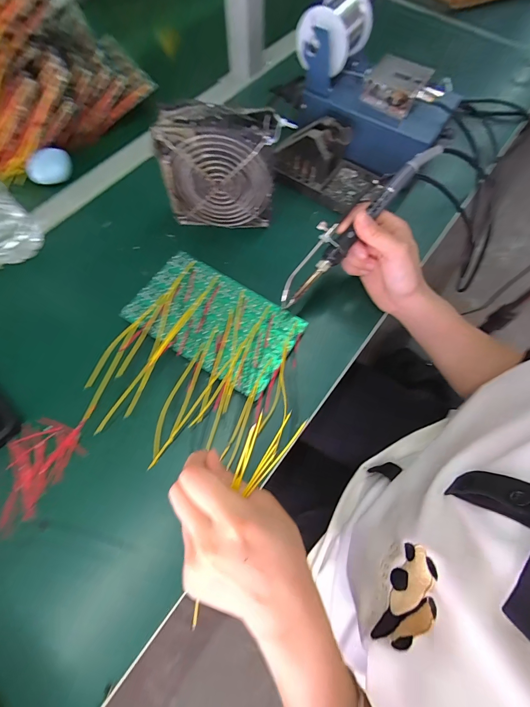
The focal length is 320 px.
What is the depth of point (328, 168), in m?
0.379
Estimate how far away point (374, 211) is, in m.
0.309
